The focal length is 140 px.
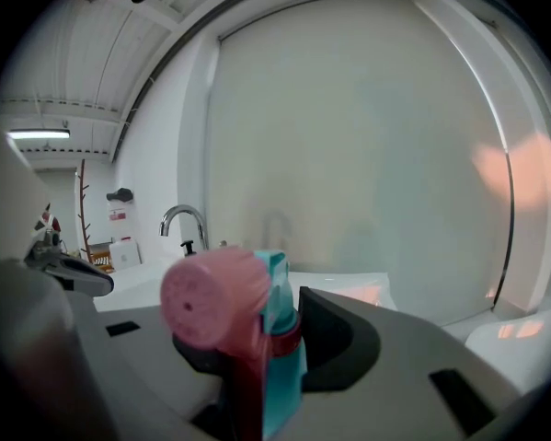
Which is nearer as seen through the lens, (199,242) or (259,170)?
(259,170)

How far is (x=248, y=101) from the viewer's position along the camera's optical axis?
55.2 cm

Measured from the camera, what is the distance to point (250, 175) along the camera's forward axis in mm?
570

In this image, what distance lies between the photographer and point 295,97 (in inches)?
18.12

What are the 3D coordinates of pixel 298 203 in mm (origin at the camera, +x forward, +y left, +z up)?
(495, -83, 60)

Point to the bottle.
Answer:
(272, 356)

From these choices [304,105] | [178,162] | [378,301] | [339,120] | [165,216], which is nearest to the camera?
[378,301]

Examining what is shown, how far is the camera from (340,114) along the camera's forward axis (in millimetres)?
401

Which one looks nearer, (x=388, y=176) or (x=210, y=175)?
(x=388, y=176)

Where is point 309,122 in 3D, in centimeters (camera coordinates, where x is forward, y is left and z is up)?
(45.2, -12.6, 37.0)

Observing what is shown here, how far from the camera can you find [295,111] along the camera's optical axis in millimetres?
468

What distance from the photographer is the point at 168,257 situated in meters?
0.64

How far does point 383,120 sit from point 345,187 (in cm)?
29.1

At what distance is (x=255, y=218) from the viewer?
22.60 inches

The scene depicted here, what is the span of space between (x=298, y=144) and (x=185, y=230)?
63.5 centimetres

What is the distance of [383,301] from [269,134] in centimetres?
66.3

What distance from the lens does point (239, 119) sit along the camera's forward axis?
22.76 inches

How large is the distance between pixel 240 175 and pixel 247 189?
7.7 cm
